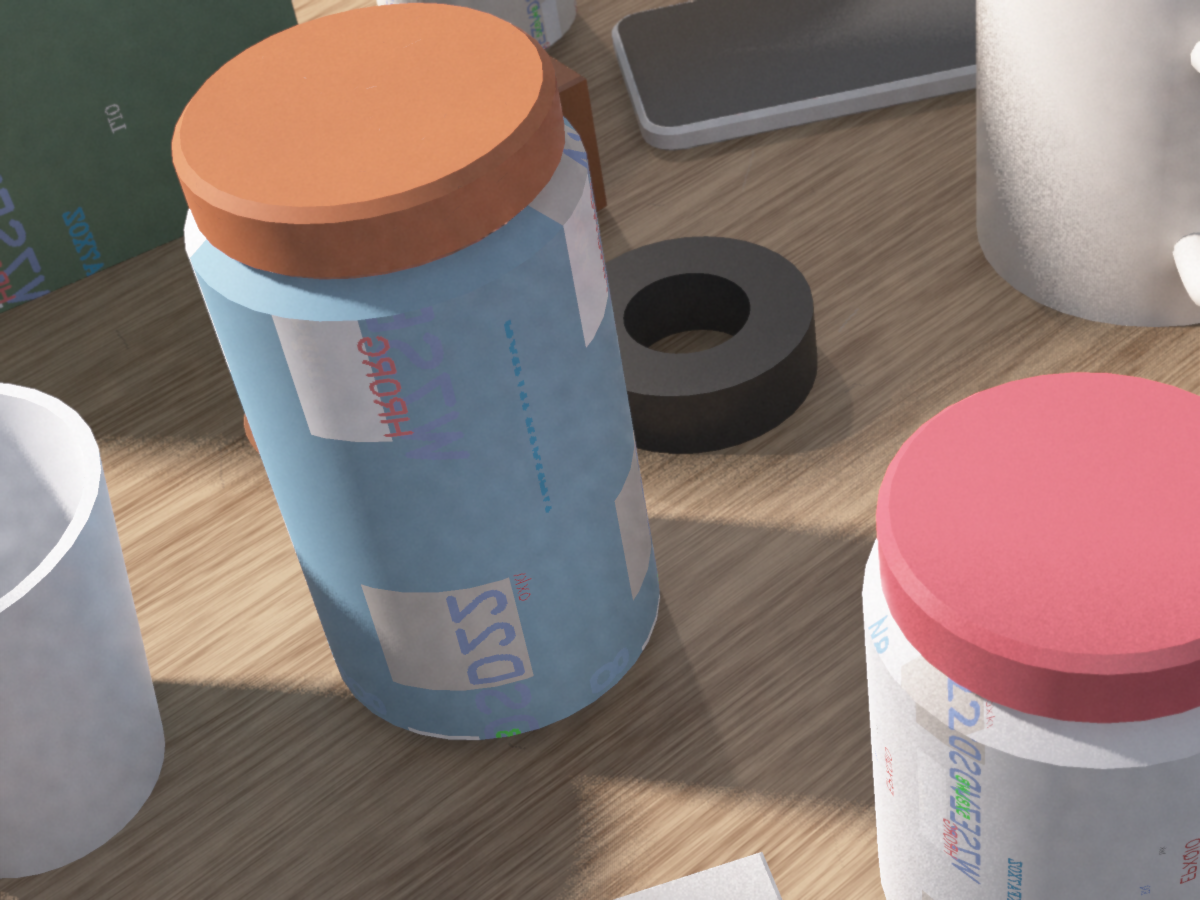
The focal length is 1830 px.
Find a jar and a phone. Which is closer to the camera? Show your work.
Jar: at (427, 359), depth ≈ 31.5 cm
Phone: at (787, 63), depth ≈ 55.7 cm
Comparison: 31.5 < 55.7
Answer: jar
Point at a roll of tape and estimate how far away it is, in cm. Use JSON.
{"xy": [725, 375], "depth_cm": 43.8}
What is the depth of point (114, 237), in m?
0.536
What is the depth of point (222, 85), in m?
0.331
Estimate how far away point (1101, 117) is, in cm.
42.3
